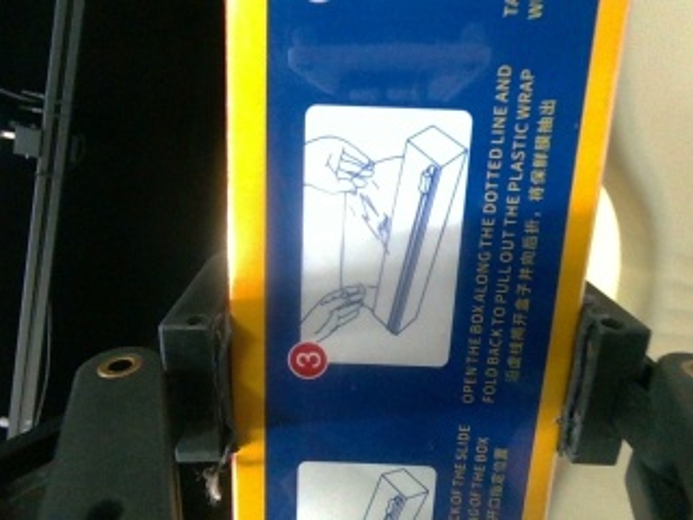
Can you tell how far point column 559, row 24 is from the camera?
0.065m.
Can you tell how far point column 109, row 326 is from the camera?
0.884m.
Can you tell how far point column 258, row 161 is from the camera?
0.070m.
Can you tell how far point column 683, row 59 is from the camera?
0.258m.
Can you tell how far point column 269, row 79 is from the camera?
0.068m.
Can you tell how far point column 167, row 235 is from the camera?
0.884m.
